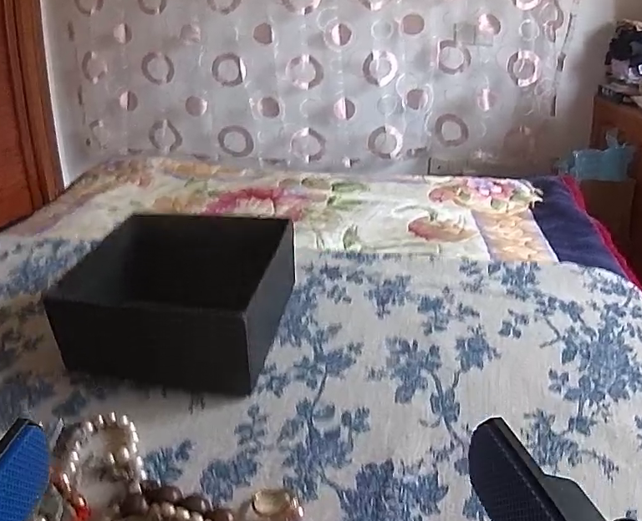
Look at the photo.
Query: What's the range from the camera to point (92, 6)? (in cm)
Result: around 195.8 cm
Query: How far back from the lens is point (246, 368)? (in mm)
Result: around 268 mm
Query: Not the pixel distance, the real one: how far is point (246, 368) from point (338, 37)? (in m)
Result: around 1.985 m
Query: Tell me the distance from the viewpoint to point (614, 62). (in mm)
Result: around 1839 mm
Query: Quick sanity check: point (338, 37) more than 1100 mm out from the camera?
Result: yes
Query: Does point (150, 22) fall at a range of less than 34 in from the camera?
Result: no
